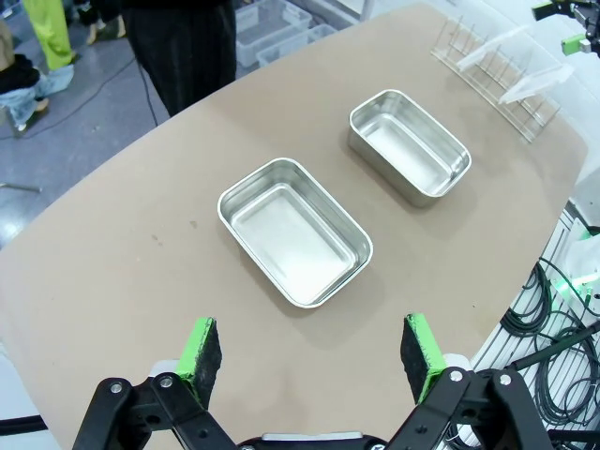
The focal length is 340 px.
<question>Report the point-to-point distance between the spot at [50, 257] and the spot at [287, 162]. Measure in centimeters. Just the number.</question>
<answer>39.0</answer>
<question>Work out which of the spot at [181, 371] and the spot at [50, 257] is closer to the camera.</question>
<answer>spot at [181, 371]</answer>
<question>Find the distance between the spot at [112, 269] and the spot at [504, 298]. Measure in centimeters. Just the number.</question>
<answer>58.7</answer>
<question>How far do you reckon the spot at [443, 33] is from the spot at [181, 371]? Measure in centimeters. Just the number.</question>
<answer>88.8</answer>
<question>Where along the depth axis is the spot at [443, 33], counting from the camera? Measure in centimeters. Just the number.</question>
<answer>69.0</answer>
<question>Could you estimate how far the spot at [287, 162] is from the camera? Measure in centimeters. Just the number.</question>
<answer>44.9</answer>
